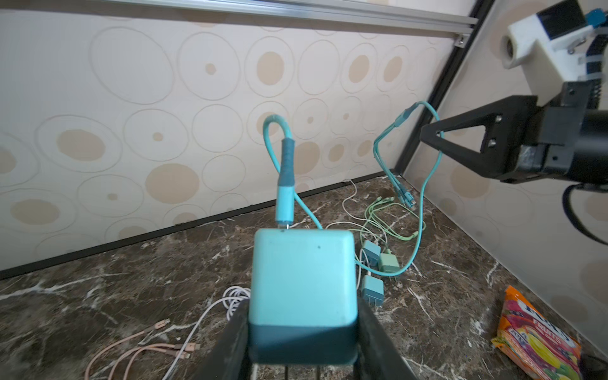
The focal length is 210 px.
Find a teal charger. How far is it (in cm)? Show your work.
Location: (302, 302)
Edges: (251, 295), (356, 297)
Span in the image = sqrt((356 - 251)^2 + (297 - 295)^2) = 105 px
True span: about 3.9 cm
Distance = focal length * true span / span in the image = 210 * 3.9 / 105 = 7.8 cm
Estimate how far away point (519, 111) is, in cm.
18.7
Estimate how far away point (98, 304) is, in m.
0.382
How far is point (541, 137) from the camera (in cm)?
16.6
